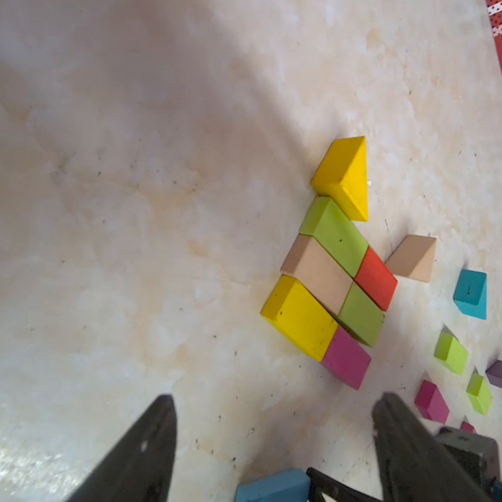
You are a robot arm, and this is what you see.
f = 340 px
After mirroring the image left-to-right, is the red block at (375,278) on the right or left side?
Left.
In Hebrew reading order, which of the red block at (375,278) or the blue block at (278,494) would be read first?
The red block.
